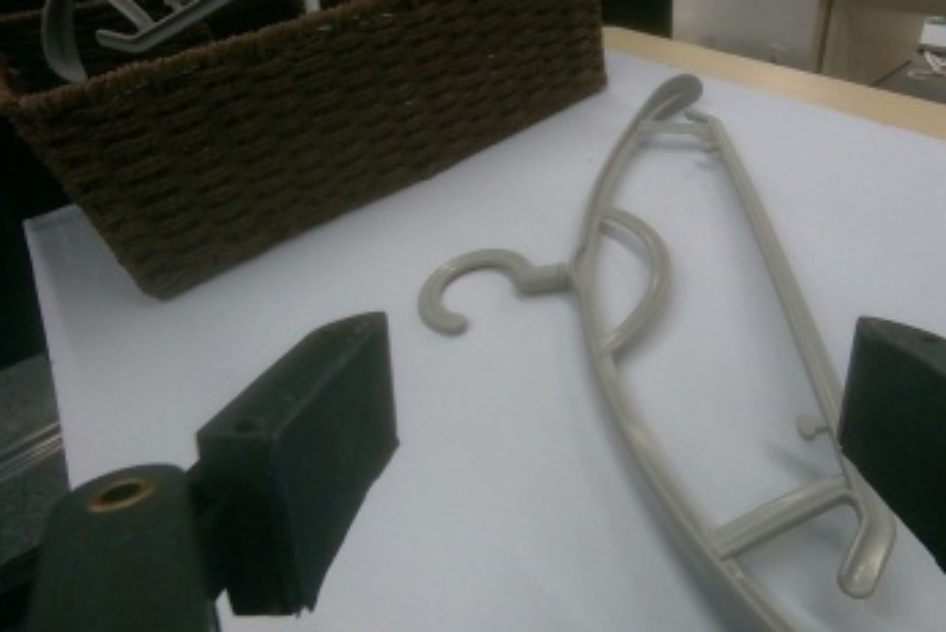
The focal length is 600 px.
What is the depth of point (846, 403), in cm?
10.0
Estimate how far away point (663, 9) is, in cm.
114.7
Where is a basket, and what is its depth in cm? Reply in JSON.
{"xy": [326, 105], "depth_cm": 36.3}
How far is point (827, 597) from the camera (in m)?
0.188
